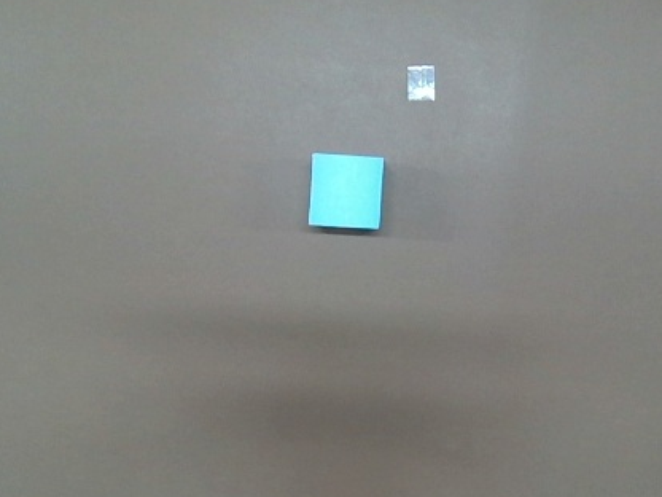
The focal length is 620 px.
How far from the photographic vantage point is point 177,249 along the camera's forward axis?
603 millimetres

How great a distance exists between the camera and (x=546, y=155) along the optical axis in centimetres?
57.2

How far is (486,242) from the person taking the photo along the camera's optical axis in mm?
583

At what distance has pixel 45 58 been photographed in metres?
0.594

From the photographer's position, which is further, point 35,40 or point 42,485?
point 42,485

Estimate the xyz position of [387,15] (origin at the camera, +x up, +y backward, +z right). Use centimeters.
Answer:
(21.0, -56.9, 5.1)

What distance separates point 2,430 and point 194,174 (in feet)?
1.106

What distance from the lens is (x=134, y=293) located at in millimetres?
611

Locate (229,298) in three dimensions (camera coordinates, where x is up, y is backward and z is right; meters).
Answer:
(-0.050, -0.605, -0.099)

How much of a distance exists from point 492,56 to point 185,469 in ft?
1.648

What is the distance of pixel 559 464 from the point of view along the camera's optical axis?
0.599 m

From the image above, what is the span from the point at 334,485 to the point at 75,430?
273 mm

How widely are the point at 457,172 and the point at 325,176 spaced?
13.0 cm

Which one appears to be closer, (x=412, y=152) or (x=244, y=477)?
(x=412, y=152)

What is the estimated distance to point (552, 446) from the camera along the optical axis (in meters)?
0.598

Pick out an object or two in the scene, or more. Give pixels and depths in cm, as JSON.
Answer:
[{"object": "light blue block", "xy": [349, 190], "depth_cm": 53.6}]

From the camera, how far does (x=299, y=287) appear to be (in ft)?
1.967
